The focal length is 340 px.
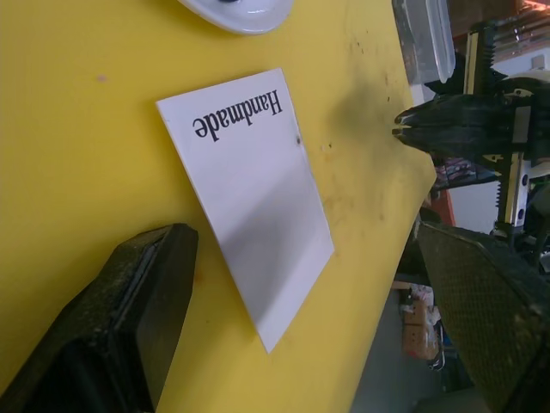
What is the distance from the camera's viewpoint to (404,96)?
37.2 cm

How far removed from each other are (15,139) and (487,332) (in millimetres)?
105

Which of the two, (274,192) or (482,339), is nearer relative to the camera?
(482,339)

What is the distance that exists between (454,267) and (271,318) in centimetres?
5.9

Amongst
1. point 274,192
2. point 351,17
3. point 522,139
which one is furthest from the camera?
point 351,17

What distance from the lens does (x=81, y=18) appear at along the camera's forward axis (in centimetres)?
8.3

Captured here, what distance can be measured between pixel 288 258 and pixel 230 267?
0.105ft

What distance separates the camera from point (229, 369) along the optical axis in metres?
0.10

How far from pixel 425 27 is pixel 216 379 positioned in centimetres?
40.7

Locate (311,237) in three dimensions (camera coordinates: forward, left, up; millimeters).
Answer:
(143, -15, -13)

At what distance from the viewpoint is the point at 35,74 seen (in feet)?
0.24

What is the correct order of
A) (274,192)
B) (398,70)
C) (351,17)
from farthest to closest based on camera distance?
(398,70), (351,17), (274,192)

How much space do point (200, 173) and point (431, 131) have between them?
5.14 inches

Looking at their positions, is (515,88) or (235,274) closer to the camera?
(235,274)

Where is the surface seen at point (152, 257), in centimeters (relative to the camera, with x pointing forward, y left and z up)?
(7.0, 2.5, -1.1)

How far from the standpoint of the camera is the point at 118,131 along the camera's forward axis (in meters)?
0.09

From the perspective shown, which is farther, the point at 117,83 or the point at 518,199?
the point at 518,199

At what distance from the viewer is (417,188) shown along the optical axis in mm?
363

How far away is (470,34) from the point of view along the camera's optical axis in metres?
0.20

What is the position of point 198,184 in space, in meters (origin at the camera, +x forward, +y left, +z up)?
(0.094, 0.021, 0.006)

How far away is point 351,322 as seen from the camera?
0.19 meters

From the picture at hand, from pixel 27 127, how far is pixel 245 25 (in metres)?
0.07

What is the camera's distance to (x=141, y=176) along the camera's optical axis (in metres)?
0.09
